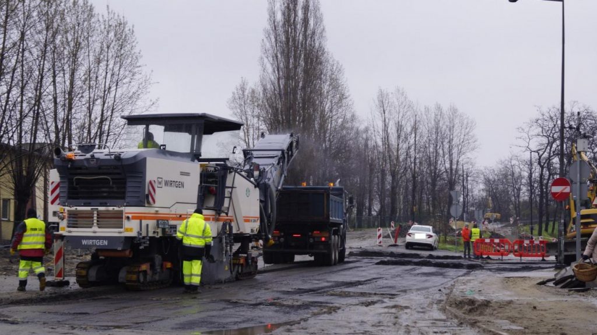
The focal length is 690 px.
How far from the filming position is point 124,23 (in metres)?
29.7

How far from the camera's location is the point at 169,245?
15.0 meters

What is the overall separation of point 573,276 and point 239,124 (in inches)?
329

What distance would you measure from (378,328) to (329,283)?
7338 mm

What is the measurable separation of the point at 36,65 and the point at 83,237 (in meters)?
13.3

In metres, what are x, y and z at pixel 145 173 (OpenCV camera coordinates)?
(-2.96, 0.12, 13.41)

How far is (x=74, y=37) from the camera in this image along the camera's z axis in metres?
28.3

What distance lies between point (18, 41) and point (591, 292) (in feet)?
58.3

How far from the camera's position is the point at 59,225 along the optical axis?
1380 centimetres

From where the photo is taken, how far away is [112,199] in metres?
13.5

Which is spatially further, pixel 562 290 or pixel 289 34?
pixel 289 34

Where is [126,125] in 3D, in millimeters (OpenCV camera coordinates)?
(-4073, -989, 16422)

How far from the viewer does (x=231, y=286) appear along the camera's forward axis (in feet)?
51.3

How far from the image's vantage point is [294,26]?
44656 millimetres

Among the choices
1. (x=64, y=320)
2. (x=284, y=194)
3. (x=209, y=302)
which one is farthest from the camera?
(x=284, y=194)

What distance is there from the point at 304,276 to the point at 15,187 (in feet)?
43.8

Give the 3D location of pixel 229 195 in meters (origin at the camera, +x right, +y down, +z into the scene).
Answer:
(-1.60, 0.65, 16.02)

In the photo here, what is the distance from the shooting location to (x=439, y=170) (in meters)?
76.2

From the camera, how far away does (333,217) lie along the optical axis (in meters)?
24.1

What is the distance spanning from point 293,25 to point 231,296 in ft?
110

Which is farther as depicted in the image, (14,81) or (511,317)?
(14,81)

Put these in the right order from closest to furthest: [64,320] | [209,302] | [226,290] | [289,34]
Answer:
1. [64,320]
2. [209,302]
3. [226,290]
4. [289,34]

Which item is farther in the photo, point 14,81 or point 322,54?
point 322,54
